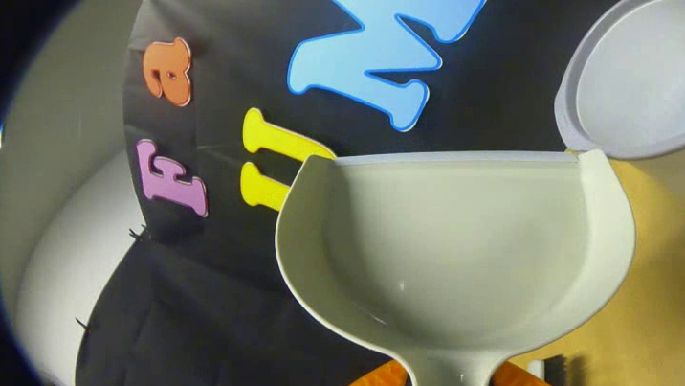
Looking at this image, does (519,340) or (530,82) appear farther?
(530,82)

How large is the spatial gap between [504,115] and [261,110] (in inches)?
21.81

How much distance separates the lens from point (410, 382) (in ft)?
0.324

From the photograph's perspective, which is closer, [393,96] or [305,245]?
[305,245]

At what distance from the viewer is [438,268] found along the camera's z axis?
0.151m

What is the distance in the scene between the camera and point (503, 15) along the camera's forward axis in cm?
44.7

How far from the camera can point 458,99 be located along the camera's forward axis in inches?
21.69

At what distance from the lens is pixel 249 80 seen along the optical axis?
0.689 meters

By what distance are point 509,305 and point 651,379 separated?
0.357 meters

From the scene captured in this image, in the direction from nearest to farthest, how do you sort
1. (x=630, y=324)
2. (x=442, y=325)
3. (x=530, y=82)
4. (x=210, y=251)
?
(x=442, y=325), (x=630, y=324), (x=530, y=82), (x=210, y=251)

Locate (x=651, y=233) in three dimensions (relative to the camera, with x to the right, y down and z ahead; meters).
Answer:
(0.474, 0.061, 0.291)

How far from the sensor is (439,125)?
1.941 ft

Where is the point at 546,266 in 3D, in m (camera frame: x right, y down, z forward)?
(0.103, 0.043, 0.127)

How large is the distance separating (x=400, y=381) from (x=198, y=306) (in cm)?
124.8

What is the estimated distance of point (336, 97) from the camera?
64.0 cm

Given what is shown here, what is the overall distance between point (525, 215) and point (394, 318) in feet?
0.316

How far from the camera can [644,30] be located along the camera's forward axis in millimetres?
176
